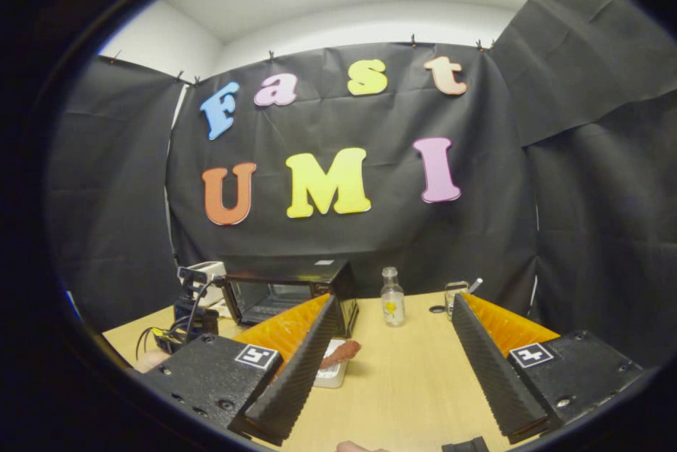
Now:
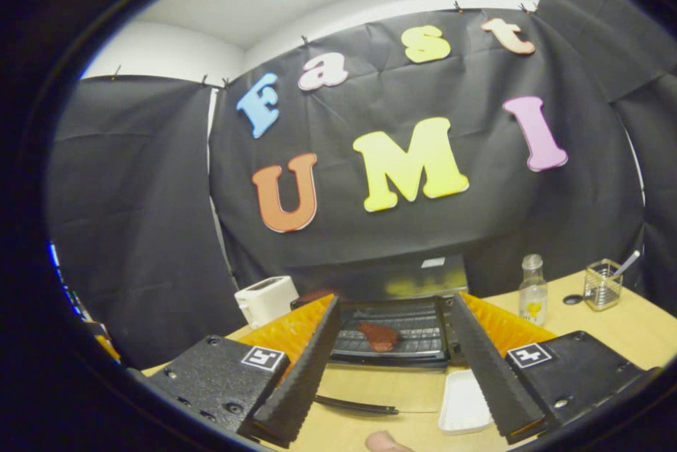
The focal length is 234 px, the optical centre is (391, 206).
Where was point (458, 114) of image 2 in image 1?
[375, 147]
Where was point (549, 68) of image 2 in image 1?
[472, 110]
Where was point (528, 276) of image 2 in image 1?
[387, 282]
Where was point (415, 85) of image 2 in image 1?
[347, 116]
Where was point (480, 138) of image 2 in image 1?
[389, 169]
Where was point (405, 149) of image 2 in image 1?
[325, 171]
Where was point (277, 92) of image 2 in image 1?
[236, 101]
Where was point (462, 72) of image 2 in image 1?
[390, 108]
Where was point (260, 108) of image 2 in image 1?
[219, 113]
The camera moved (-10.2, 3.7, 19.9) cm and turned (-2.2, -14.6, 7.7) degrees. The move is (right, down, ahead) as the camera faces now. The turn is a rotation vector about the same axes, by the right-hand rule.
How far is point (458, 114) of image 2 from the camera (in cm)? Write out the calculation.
In image 1: (375, 147)
Lens distortion: too large to triangulate
Estimated depth ≈ 73.2 cm
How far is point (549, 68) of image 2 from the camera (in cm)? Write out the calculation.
In image 1: (472, 110)
Lens distortion: too large to triangulate
Estimated depth ≈ 61.0 cm
